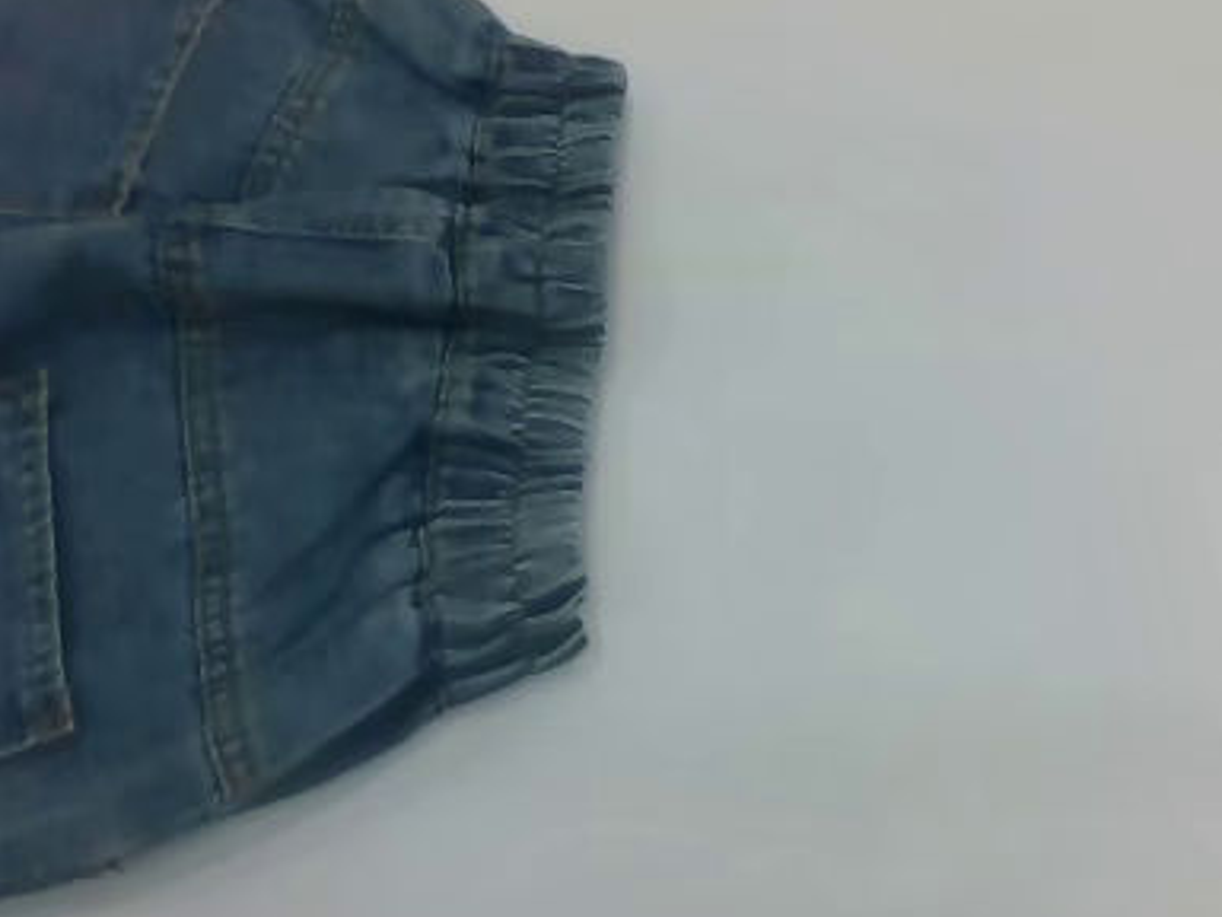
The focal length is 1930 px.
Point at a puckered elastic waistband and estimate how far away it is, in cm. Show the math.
Pixel: (501, 600)
Opposite edges: (448, 368), (594, 378)
Apparent size = sqrt((594 - 448)^2 + (378 - 368)^2) = 146 px
Real size ≈ 4.0 cm
Depth = focal length * real size / apparent size = 1930 * 4.0 / 146 = 52.9 cm
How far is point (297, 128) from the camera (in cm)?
56.6
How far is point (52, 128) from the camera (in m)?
0.54
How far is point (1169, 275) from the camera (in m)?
0.56
